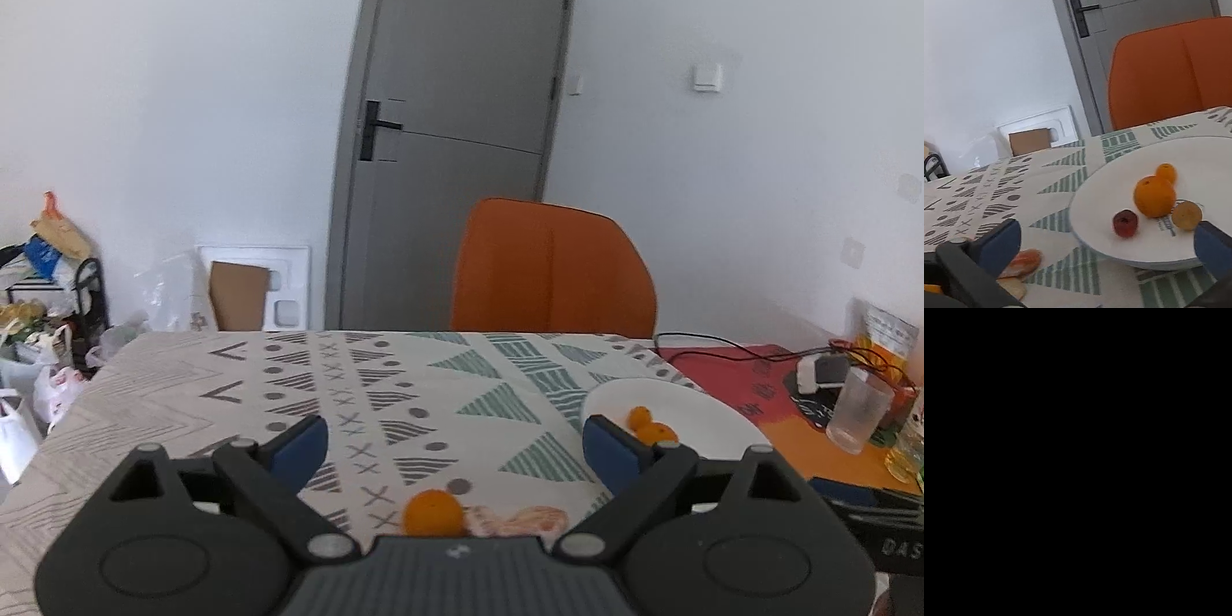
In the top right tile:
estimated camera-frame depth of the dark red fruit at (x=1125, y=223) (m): 0.27
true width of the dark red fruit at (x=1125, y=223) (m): 0.02
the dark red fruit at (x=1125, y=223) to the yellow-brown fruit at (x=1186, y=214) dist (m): 0.05
